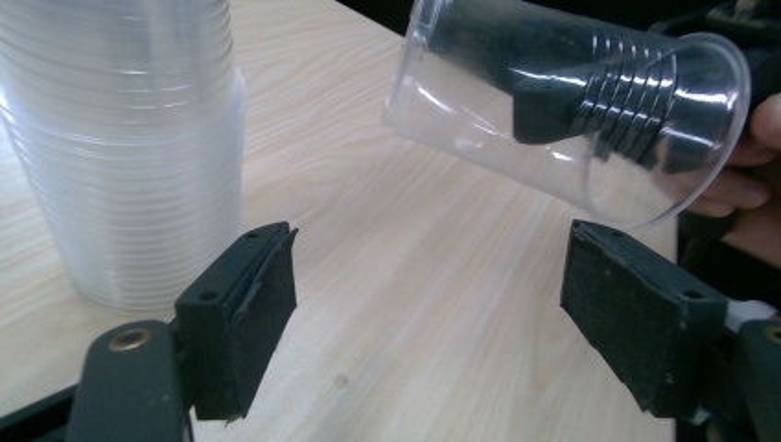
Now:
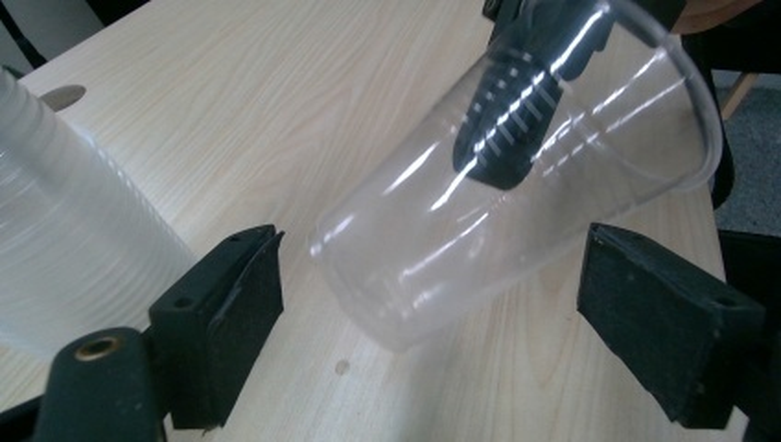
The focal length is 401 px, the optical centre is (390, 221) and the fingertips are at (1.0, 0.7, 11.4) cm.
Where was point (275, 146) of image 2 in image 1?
[328, 150]
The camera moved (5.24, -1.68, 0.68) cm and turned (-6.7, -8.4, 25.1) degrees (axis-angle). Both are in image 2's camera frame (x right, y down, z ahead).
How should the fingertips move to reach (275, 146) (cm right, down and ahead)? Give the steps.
Same point in image 1: (328, 150)
Lens distortion: small
Without the rotation = (328, 150) rotated by (6.7, 8.4, -25.1) degrees = (350, 124)
Disparity in x = 350 - 275 = 75 px
Pixels from centre = 350 - 390 = -40 px
Depth = (focal length * move right - pixels from centre * move ahead) / disparity = (401 * 5.24 - (-40) * 0.68) / 75 = (2101.24 - (-27.2)) / 75 = 2128.44 / 75 = 28.4 cm
Right of the camera = (x - centre x) * depth / focal length = (275 - 390) * 28.4 / 401 = -8.1 cm
Down from the camera = (y - centre y) * depth / focal length = (146 - 221) * 28.4 / 401 = -5.3 cm
Offset = (right, down, depth) - fingertips = (-8.1, -5.3, 28.4) - (1.0, 0.7, 11.4) = (-9.1, -6.0, 17.0) cm
Between the fingers? no
